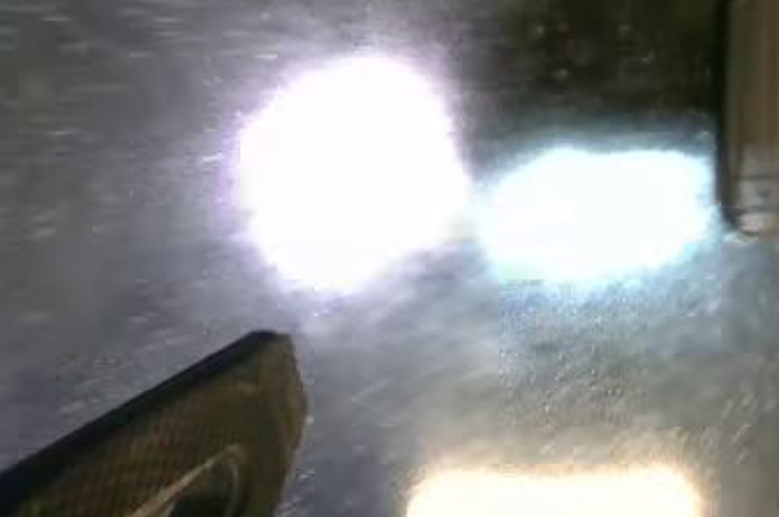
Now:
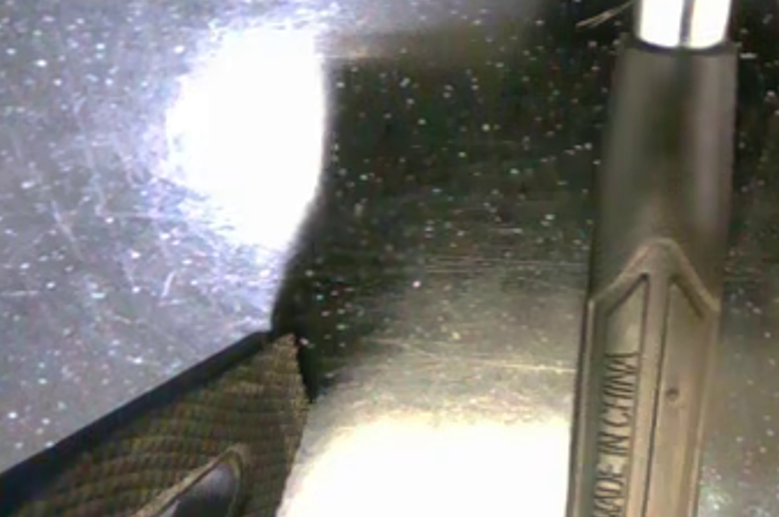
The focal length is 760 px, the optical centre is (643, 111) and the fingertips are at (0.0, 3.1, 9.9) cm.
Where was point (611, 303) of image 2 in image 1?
[744, 4]
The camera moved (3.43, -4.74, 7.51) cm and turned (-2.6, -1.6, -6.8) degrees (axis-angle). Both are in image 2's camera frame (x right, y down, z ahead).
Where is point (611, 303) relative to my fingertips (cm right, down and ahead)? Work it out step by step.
Match in image 1: (744, 4)
Lens distortion: small
With the camera's turn undone = (744, 4) rotated by (2.6, 1.6, 6.8) degrees = (781, -18)
Parallax in y = -18 − 303 = -321 px
Pixels from centre = -18 − 111 = -129 px
Depth = (focal length × move down − pixels from centre × move ahead) / parallax = (760 × (-4.74) − (-129) × 7.51) / (-321) = (-3602.4 − (-968.79)) / (-321) = -2633.61 / (-321) = 8.2 cm
Right of the camera = (x − centre x) × depth / focal length = (611 − 643) × 8.2 / 760 = -0.3 cm
Down from the camera = (y − centre y) × depth / focal length = (303 − 111) × 8.2 / 760 = 2.1 cm
From the fingertips = (right, down, depth) − fingertips = (-0.3, 2.1, 8.2) − (0.0, 3.1, 9.9) = (-0.3, -1.0, -1.7) cm
Would closing now pinch that exact spot? maybe
